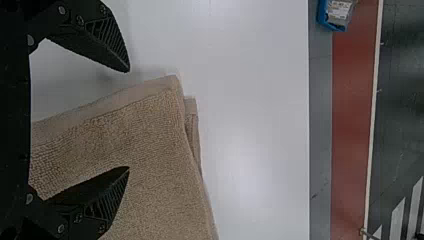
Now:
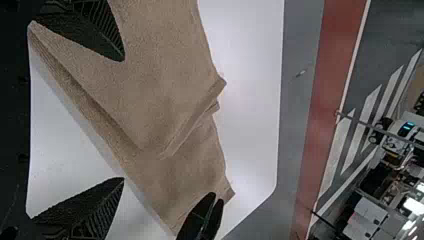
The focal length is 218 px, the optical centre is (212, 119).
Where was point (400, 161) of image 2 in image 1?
out of view
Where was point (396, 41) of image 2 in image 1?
[408, 154]
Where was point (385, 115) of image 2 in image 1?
[419, 231]
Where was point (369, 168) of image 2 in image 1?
out of view
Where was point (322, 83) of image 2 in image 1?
[340, 201]
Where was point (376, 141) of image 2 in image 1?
out of view
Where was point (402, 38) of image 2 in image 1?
[413, 151]
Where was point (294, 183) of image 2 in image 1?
out of view
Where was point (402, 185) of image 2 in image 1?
out of view
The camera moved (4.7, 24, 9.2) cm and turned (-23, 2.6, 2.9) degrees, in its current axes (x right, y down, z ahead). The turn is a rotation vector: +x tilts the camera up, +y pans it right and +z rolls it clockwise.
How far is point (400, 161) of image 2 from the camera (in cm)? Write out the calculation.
Same point in image 1: out of view, so can't triangulate
Depth ≈ 697.9 cm
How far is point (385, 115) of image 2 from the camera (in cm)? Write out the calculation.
Same point in image 1: (419, 231)
Lens distortion: small
Without the rotation = (419, 231) rotated by (23, -2.6, -2.9) degrees = (385, 124)
Disparity in y = 124 - 115 = 9 px, too small to triangulate
Depth ≈ 532.3 cm
